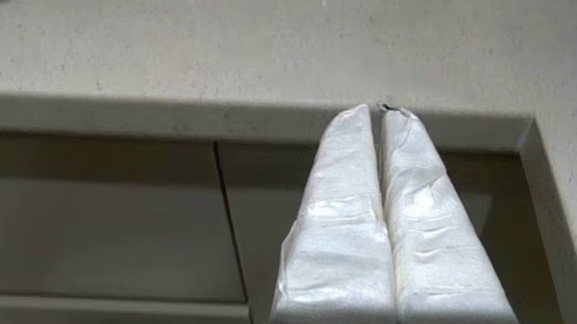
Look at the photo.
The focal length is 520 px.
- How far from the camera would you say point (155, 212) is (millimeters)? Reply in plain English.
- From where the picture was taken, point (155, 212) is about 471 mm away.
- Depth to point (173, 247), please. In millimeters, please. Reply in plain English.
- The distance from the camera to point (173, 247) is 522 mm.
- hey which is further back, point (205, 210) or point (204, 7)
Reply in plain English.
- Between point (205, 210) and point (204, 7), the one lying at greater depth is point (205, 210).
- Compare point (216, 217) with point (167, 27): which one is closer to the camera? Reply in plain English.
- Out of point (216, 217) and point (167, 27), closest to the camera is point (167, 27).
